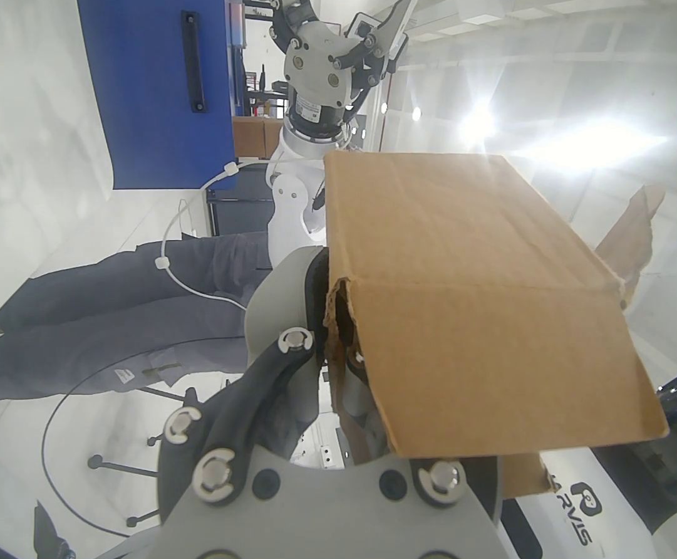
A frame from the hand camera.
### Could you figure out which of pixel (104, 470) and the carton at (476, 297) is farther away?
Pixel (104, 470)

### Is pixel (65, 425) less than 200 cm from the camera? Answer yes or no.
Yes

### Checking: how far is the carton at (476, 297) from pixel (104, 470)?
Around 203.3 cm

### Check whether pixel (361, 73) lies at a greater depth than pixel (607, 355). Answer yes or no.
Yes

### Which is further off, pixel (25, 422) or pixel (73, 516)?
Pixel (73, 516)

### Depth reading at pixel (602, 375)?
Around 7.3 cm

